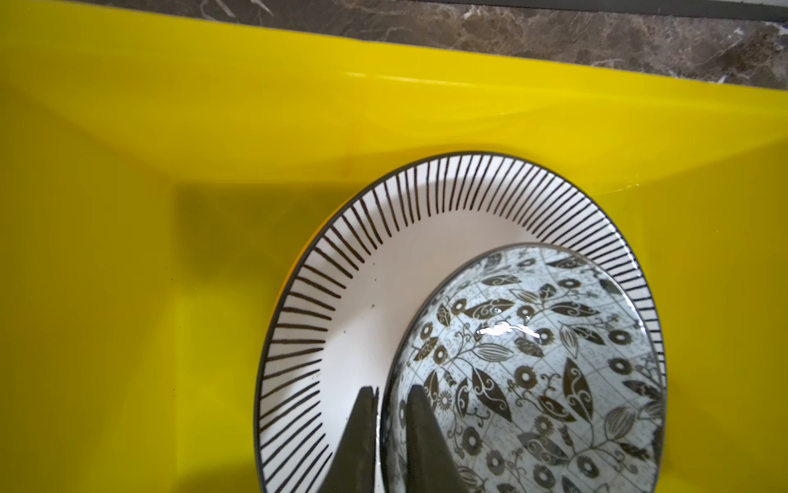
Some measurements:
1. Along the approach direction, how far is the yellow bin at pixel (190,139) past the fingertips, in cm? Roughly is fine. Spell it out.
Five centimetres
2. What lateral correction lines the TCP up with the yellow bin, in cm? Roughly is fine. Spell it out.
Eight centimetres to the left
